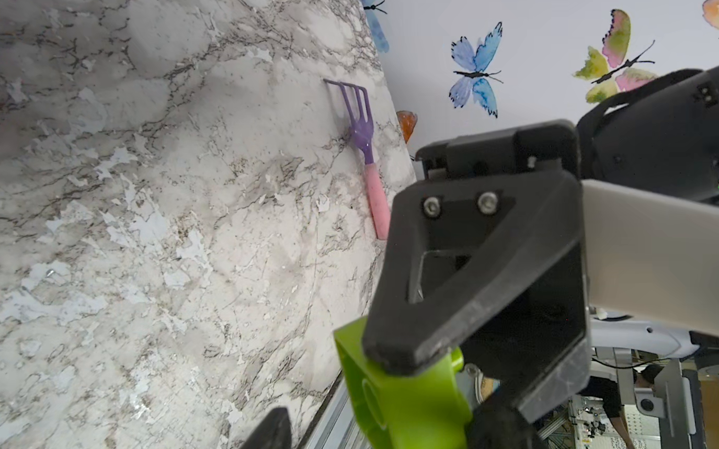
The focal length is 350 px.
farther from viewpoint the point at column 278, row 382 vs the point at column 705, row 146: The point at column 278, row 382.
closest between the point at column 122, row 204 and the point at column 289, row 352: The point at column 122, row 204.
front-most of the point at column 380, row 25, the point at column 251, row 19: The point at column 251, row 19.
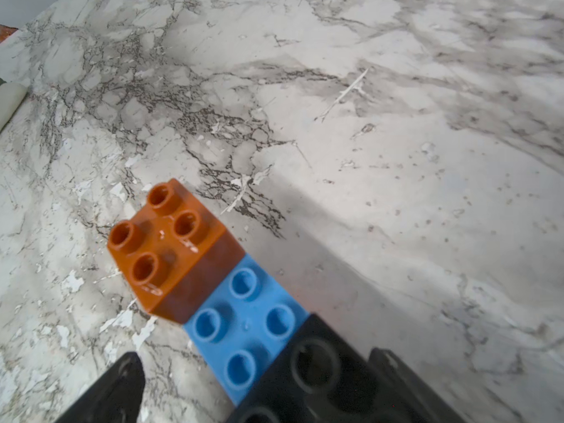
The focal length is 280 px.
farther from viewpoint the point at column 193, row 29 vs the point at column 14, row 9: The point at column 14, row 9.
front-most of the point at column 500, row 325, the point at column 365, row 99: The point at column 500, row 325.
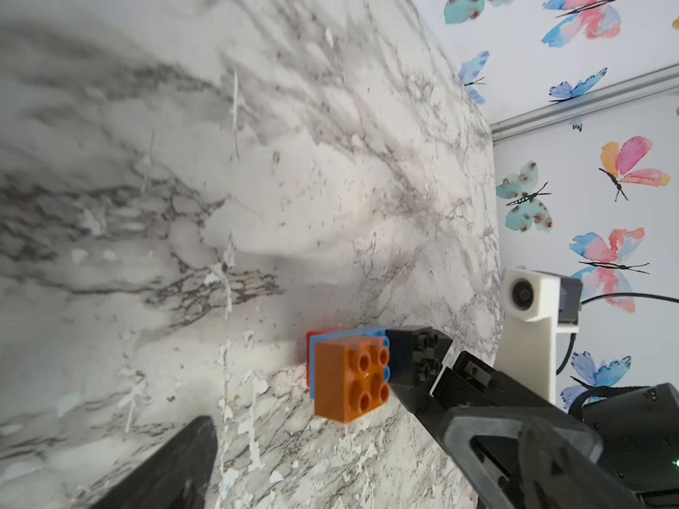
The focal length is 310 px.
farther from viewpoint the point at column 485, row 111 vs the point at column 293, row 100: The point at column 485, row 111.
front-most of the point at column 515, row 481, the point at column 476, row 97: The point at column 515, row 481.
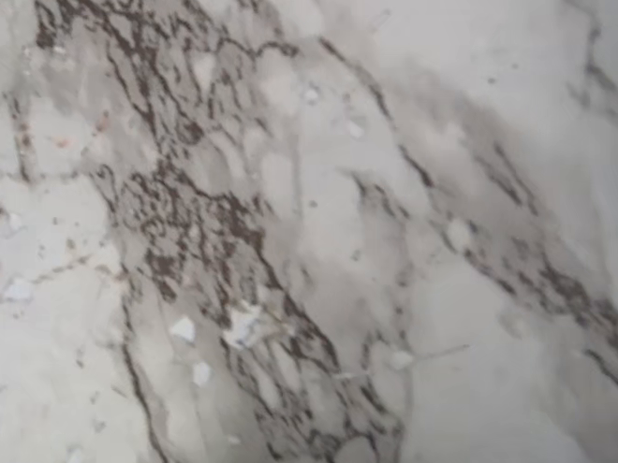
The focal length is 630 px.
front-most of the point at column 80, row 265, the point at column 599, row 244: The point at column 80, row 265.
